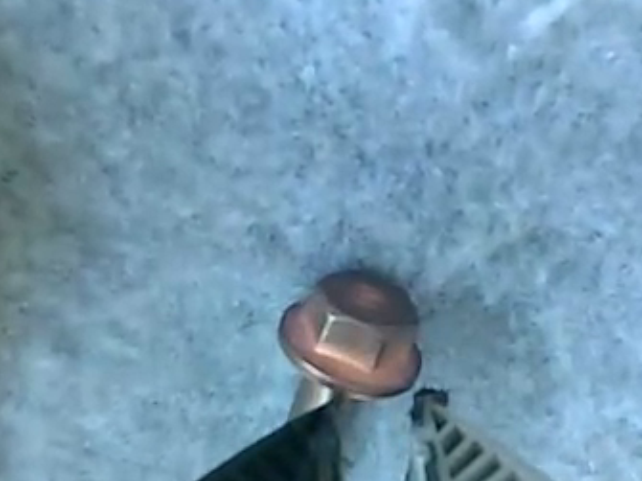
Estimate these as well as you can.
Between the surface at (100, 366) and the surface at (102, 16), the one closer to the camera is the surface at (102, 16).
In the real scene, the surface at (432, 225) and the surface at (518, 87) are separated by one inch, point to point.
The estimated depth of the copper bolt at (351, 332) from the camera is five inches.
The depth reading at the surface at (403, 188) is five inches.
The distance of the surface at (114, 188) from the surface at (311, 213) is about one inch.
